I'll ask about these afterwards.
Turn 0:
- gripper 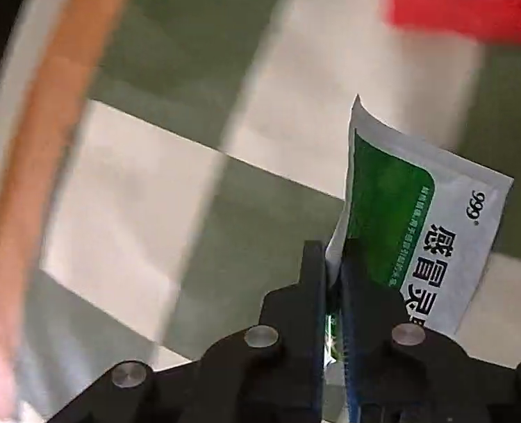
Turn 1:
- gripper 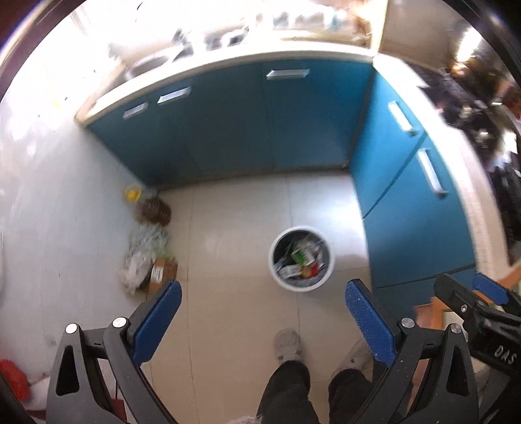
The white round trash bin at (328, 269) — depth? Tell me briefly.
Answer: Close to 65.8 cm.
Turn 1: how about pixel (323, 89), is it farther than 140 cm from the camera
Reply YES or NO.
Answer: NO
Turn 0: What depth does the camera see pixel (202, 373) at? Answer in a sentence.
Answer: It's about 6.8 cm away.
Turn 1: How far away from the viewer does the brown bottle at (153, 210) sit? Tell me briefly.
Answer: Around 90.0 cm.
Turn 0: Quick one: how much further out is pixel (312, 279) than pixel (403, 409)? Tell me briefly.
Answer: About 3.1 cm further away.
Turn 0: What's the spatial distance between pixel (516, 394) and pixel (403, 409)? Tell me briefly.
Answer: Estimated: 2.0 cm.
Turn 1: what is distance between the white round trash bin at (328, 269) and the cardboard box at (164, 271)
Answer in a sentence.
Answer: I get 69.6 cm.
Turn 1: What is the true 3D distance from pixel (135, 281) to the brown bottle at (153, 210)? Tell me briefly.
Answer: Estimated: 37.2 cm.
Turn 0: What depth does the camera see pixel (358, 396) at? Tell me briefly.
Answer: About 6.4 cm from the camera.
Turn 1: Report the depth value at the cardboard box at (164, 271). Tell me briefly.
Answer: 80.7 cm, roughly.
